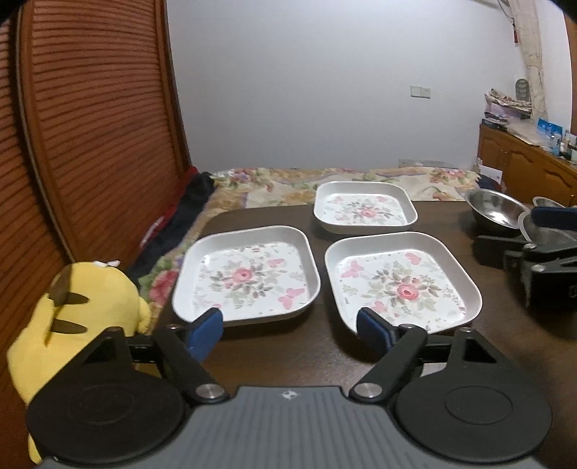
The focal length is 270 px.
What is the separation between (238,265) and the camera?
31.9cm

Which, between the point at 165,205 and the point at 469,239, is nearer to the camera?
the point at 469,239

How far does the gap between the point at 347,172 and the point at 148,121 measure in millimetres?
931

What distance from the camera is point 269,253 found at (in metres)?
0.335

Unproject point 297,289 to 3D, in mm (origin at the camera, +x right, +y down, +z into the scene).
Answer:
(5, 39, 279)

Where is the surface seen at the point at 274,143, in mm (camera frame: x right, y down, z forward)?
(-136, -810, 1921)

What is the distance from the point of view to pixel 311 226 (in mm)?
380

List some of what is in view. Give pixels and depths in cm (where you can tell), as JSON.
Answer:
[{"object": "floral cover", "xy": [324, 177]}, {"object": "yellow plush toy", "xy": [72, 318], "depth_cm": 37.1}, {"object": "wooden cabinet", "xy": [527, 170]}, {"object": "dark wooden table", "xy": [289, 354], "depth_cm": 21.8}, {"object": "slatted wooden wardrobe", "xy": [90, 126], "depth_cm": 51.9}]

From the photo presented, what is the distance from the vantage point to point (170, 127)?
0.952m

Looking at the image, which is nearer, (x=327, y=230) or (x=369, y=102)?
(x=327, y=230)

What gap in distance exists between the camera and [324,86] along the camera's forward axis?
5.414ft

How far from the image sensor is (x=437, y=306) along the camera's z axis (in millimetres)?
239

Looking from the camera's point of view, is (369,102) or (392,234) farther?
(369,102)

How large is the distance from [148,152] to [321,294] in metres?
0.877

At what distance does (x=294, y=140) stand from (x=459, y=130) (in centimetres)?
134.9

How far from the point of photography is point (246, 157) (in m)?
1.993

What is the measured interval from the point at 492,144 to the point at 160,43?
7.275ft

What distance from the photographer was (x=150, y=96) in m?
0.787
